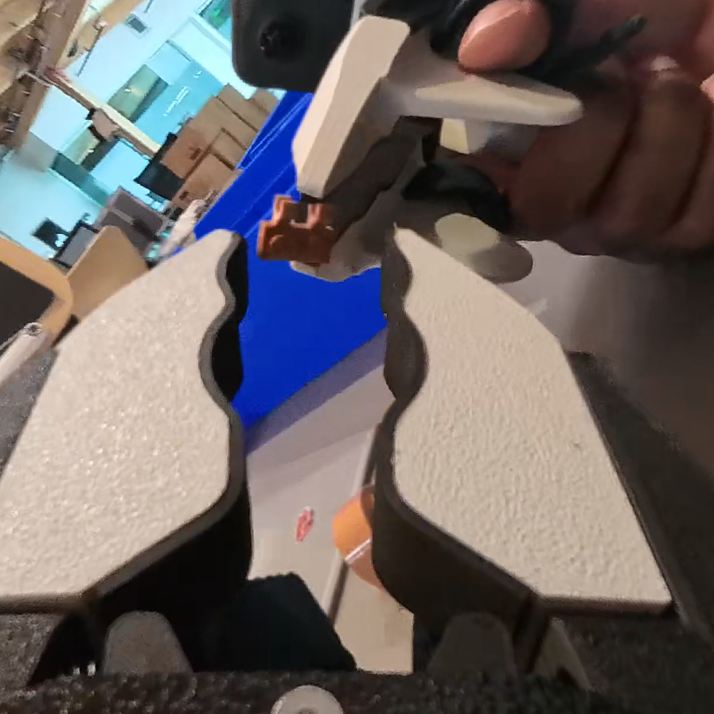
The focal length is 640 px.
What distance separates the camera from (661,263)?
9.31 inches

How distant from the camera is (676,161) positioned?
186 mm

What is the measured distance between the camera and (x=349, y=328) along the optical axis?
1.269ft

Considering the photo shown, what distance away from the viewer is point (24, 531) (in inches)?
2.67

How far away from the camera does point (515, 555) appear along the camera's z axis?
0.227 feet

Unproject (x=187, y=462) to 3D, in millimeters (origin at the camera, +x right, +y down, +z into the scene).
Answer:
(-20, 12, 76)

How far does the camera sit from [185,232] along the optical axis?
2508mm

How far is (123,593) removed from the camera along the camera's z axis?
64 mm

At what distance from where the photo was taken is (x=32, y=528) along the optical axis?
0.068 m

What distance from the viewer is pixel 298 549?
0.314 m
